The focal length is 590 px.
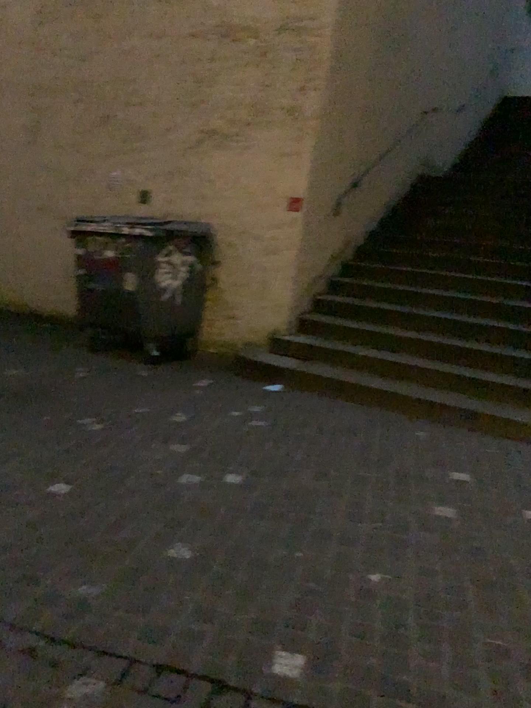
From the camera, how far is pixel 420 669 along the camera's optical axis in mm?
1930

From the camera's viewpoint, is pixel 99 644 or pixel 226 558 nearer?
pixel 99 644

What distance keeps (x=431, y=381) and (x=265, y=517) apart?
2.34 meters

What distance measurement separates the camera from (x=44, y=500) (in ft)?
9.25

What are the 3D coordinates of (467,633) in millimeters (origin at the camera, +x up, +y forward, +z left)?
(-1026, 2104, -725)

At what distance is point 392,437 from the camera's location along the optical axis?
3945 mm

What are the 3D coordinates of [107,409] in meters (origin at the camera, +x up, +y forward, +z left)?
(-0.44, 4.10, 1.09)

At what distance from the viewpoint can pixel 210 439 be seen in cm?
372

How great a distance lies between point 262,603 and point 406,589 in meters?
0.59

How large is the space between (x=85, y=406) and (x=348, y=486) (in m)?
1.97

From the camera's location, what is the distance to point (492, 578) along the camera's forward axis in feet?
8.00

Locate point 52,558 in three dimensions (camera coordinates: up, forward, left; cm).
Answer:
(-86, 239, 86)

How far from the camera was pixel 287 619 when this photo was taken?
2123 millimetres

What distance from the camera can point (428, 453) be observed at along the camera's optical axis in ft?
12.1

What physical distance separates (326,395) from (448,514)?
6.07 ft

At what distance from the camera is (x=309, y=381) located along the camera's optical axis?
4840 mm

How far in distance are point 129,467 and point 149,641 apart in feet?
4.42

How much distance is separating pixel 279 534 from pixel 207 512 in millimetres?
380

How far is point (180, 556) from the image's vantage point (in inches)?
97.0
